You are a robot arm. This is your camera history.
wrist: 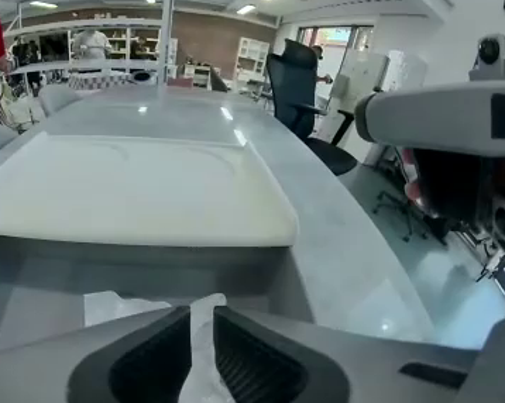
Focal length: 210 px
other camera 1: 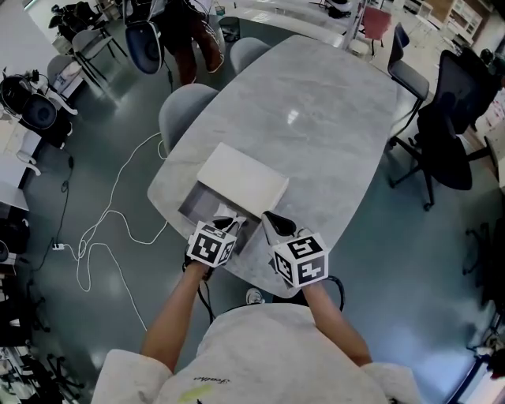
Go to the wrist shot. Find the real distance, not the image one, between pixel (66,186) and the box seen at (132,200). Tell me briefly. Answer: approx 5.9 cm
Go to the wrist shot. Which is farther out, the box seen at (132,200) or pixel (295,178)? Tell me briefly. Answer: Pixel (295,178) sits farther back.
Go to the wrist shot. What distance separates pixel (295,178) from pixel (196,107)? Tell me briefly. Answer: 45.1 cm
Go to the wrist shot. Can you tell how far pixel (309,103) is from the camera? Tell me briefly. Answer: That's 149.2 cm.
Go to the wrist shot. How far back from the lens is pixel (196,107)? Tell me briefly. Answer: About 65.4 cm from the camera.
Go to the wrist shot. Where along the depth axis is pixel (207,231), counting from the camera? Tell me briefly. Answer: It's 14.1 cm away.
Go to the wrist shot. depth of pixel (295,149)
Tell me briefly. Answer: Around 52.8 cm.
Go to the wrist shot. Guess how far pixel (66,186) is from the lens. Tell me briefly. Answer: That's 12.9 cm.
